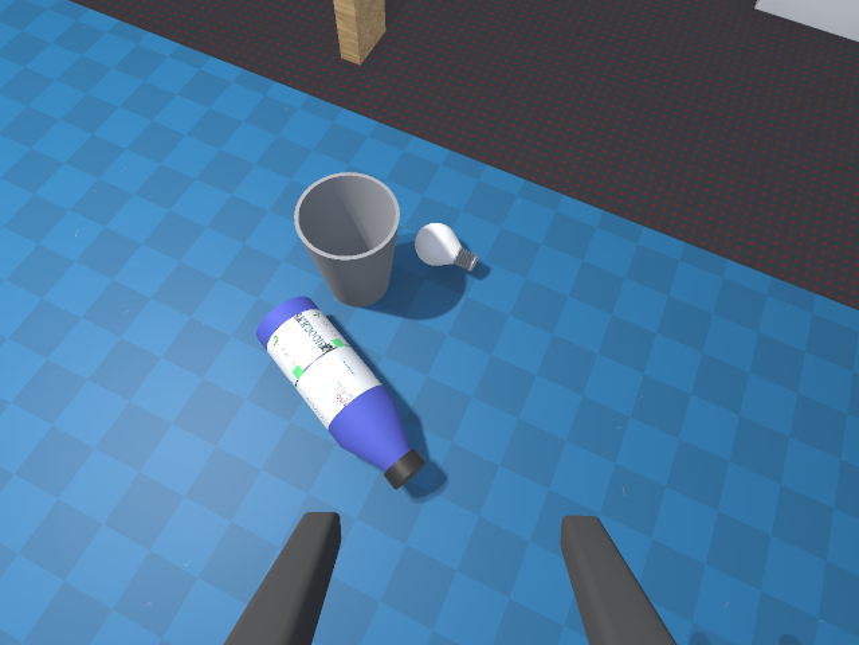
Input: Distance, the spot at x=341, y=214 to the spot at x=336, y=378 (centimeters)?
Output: 13.9cm
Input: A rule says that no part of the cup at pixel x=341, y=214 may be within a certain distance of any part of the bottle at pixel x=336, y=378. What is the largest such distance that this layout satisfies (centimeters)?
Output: 1.9cm
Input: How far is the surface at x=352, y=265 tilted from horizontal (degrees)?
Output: 85 degrees
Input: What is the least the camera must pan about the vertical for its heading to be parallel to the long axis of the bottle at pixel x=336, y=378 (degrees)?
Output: 45 degrees
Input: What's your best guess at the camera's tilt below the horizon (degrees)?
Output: 66 degrees
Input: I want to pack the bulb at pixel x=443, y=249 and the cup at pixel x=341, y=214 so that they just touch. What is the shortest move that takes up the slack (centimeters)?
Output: 2.6cm
